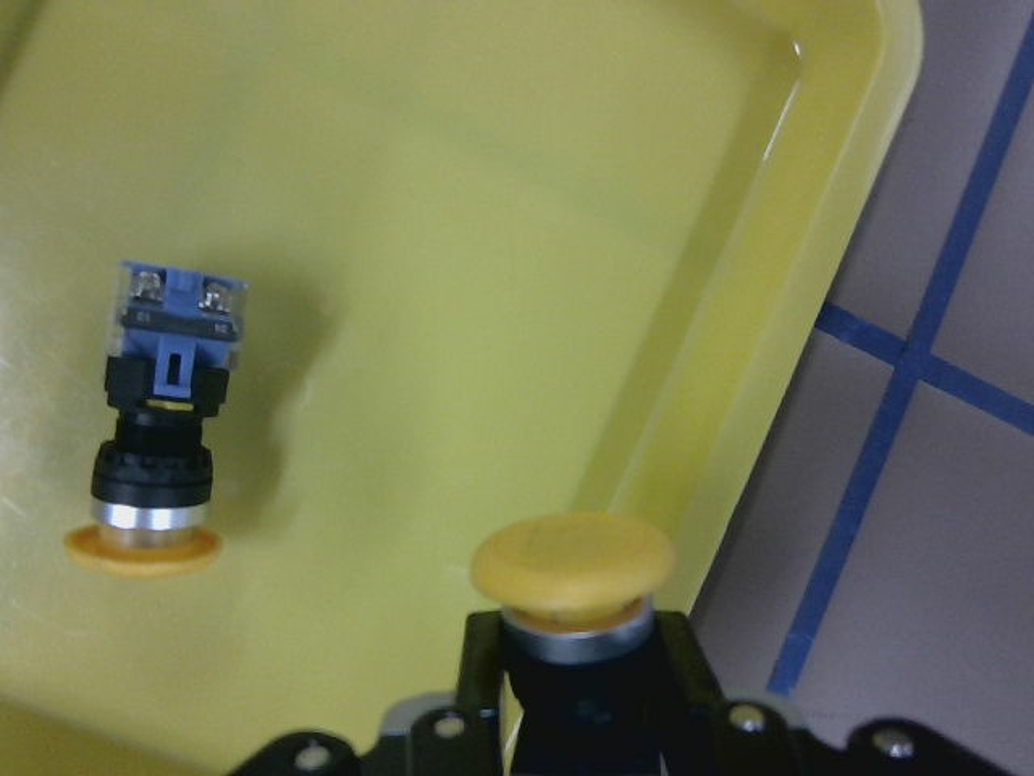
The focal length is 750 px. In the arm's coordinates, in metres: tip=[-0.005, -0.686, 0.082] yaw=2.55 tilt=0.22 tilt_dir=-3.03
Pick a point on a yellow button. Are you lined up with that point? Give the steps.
Yellow button: at (569, 569)
Where the gripper would land: (575, 658)
Gap right in the picture ≈ -0.004 m
Gap up in the picture ≈ 0.022 m
Picture right, in the arm's axes = (cos(yaw), sin(yaw)) = (cos(2.55), sin(2.55)) = (-0.830, 0.558)
Picture up, in the arm's axes = (-sin(yaw), cos(yaw)) = (-0.558, -0.830)
Move = gap right × picture right + gap up × picture up = -0.004 × (-0.830, 0.558) + 0.022 × (-0.558, -0.830) = (-0.009, -0.020) m
New position = tip + move = (-0.005, -0.686) + (-0.009, -0.020) = (-0.014, -0.706) m
Distance to move = √((-0.009)² + (-0.020)²) = 0.022 m
Lined up (within 0.02 m)? 0.022 ≥ 0.02, so no
